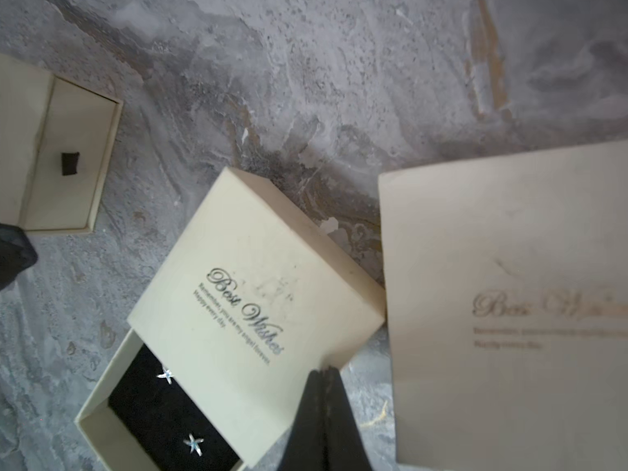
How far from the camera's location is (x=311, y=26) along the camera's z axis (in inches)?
5.17

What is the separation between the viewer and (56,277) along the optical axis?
0.626 feet

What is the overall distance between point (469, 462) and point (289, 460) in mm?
63

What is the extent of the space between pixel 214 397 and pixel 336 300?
61 mm

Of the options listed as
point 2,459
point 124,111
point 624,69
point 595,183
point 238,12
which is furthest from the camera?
point 2,459

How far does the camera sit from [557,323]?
0.253 feet

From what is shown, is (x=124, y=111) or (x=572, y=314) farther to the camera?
(x=124, y=111)

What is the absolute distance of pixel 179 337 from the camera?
0.114m

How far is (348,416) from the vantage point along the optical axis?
0.072 m

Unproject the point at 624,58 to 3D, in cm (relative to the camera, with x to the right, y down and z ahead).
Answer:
(11.6, -6.1, 9.6)

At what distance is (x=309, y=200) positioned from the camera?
0.135 meters

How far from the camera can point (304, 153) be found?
0.135 metres

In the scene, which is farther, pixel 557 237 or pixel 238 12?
pixel 238 12

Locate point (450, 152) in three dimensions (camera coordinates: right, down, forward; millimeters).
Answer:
(59, -33, 115)

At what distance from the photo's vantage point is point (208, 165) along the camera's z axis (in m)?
0.152

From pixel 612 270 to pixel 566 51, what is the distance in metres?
0.082

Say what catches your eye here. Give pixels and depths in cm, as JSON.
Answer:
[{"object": "drawer", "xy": [104, 386], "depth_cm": 16.6}]

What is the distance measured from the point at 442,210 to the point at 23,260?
0.147 m
